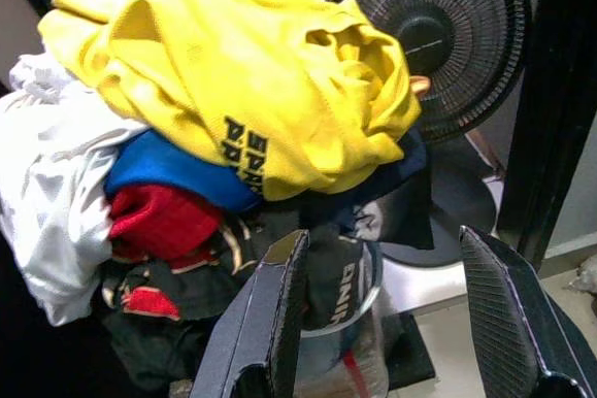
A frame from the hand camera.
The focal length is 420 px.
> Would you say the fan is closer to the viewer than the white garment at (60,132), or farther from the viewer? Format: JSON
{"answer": "farther"}
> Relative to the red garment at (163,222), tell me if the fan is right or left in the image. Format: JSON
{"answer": "right"}
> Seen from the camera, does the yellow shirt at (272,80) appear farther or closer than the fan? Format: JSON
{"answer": "closer"}
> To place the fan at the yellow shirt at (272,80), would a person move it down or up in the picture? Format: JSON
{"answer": "down"}
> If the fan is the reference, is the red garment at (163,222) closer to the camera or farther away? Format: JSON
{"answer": "closer"}
